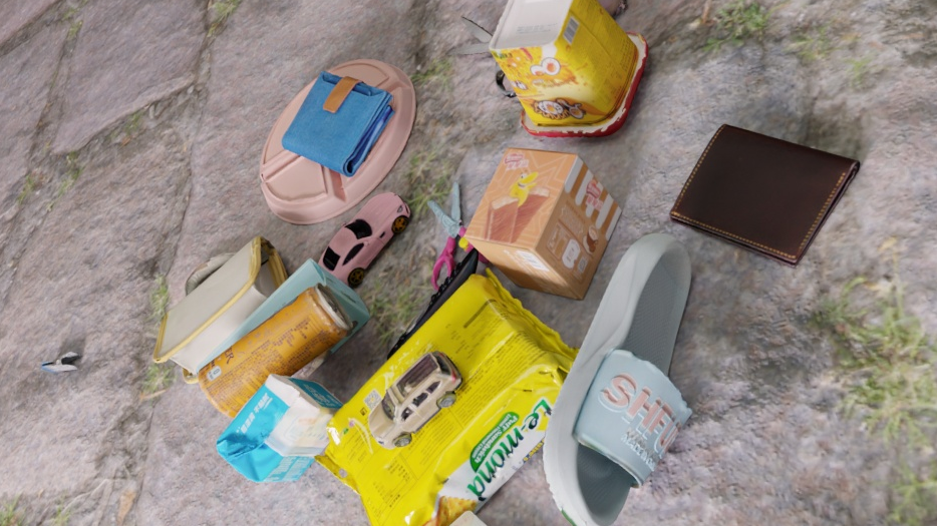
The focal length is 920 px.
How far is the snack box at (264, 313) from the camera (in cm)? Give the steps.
Endpoints: (199, 371), (316, 261)
Actual size ~ 16.3 cm
Size in pixels = sqrt((316 - 199)**2 + (371 - 261)**2) = 161 px
Depth = focal length * actual size / size in pixels = 920 * 16.3 / 161 = 93.1 cm
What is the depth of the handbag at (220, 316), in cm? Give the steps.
Endpoints: (267, 239), (157, 363)
Actual size ~ 19.0 cm
Size in pixels = sqrt((267 - 157)**2 + (363 - 239)**2) = 166 px
Depth = focal length * actual size / size in pixels = 920 * 19.0 / 166 = 105.3 cm
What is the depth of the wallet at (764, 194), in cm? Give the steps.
Endpoints: (694, 166), (828, 217)
Actual size ~ 11.5 cm
Size in pixels = sqrt((828 - 694)**2 + (217 - 166)**2) = 143 px
Depth = focal length * actual size / size in pixels = 920 * 11.5 / 143 = 74.0 cm
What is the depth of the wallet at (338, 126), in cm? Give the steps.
Endpoints: (366, 83), (319, 164)
Actual size ~ 10.7 cm
Size in pixels = sqrt((366 - 319)**2 + (164 - 83)**2) = 94 px
Depth = focal length * actual size / size in pixels = 920 * 10.7 / 94 = 104.7 cm
